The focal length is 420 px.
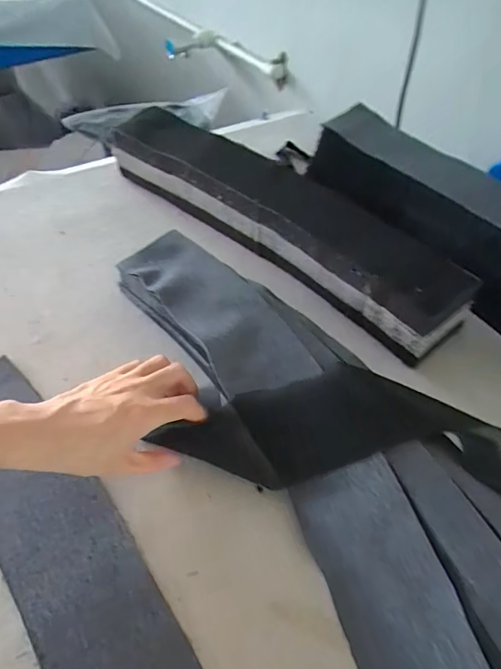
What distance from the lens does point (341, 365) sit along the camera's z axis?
38.6 centimetres

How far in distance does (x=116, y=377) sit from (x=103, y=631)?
0.612ft

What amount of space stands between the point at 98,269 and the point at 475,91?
65.7 centimetres

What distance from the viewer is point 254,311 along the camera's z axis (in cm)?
41.9

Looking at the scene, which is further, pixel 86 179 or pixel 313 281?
pixel 86 179

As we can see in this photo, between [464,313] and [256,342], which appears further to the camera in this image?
[464,313]

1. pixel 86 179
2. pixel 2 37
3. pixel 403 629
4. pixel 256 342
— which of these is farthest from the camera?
pixel 2 37

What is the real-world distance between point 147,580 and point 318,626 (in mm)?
133

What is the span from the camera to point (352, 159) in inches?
21.70

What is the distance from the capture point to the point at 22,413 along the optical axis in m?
0.31

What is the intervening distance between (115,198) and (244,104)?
55.4 centimetres

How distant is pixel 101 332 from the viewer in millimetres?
469

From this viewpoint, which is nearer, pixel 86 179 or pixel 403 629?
pixel 403 629

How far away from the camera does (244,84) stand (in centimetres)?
100.6

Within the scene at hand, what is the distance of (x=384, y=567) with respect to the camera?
31.4cm

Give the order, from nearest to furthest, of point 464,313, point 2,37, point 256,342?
point 256,342 → point 464,313 → point 2,37

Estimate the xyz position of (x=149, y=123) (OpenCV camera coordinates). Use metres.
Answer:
(-0.139, -0.291, 0.587)

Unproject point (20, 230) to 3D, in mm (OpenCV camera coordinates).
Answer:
(-300, -136, 554)

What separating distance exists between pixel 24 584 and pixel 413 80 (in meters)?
0.80

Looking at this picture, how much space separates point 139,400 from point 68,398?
0.185ft

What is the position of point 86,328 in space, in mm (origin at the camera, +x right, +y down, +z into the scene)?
(-181, -7, 468)

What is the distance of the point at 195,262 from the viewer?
1.531ft

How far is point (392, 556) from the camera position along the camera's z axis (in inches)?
12.42
